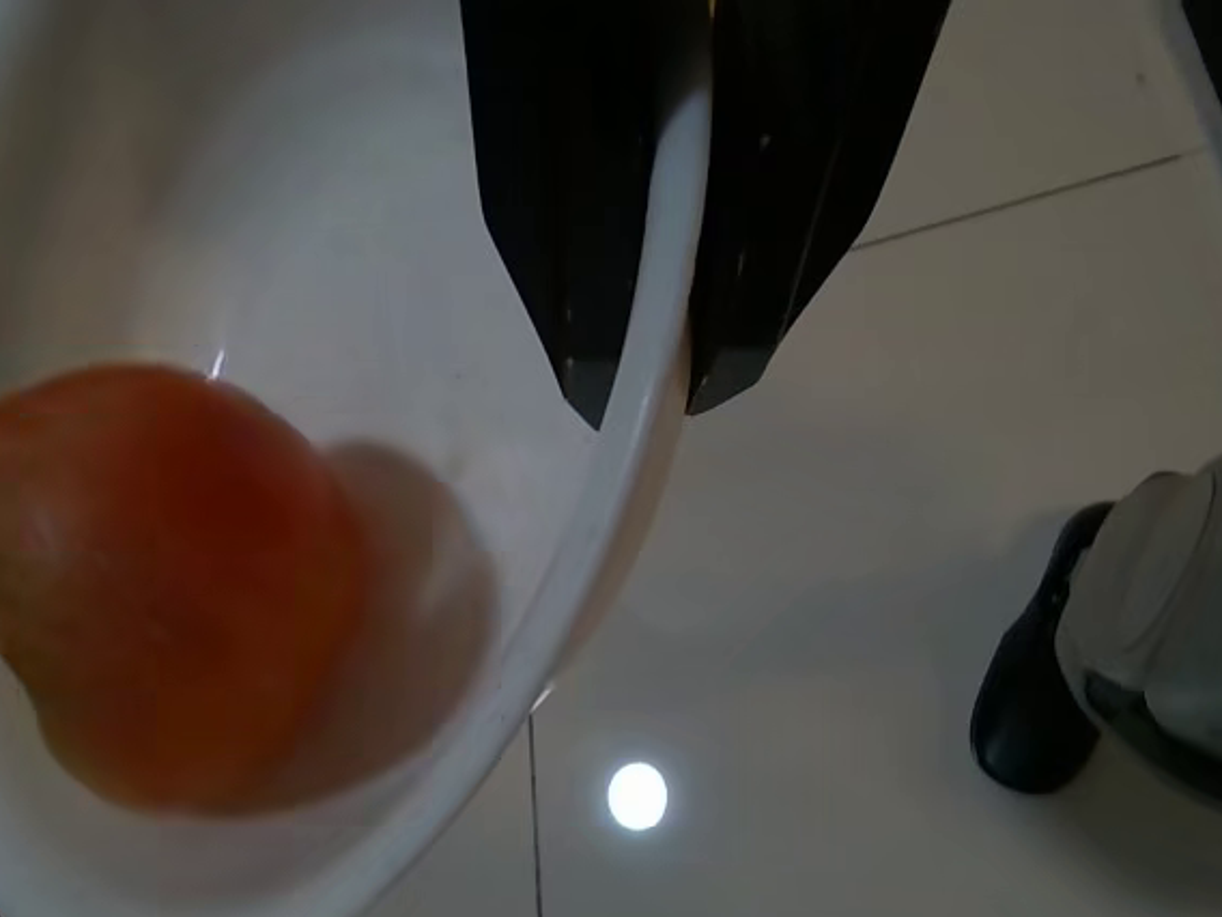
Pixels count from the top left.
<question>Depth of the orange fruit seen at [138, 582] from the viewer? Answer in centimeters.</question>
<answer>11.0</answer>
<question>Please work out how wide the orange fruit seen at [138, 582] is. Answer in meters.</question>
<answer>0.050</answer>
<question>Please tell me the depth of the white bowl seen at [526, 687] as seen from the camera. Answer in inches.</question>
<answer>2.8</answer>
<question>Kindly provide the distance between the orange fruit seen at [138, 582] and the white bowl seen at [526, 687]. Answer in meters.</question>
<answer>0.064</answer>
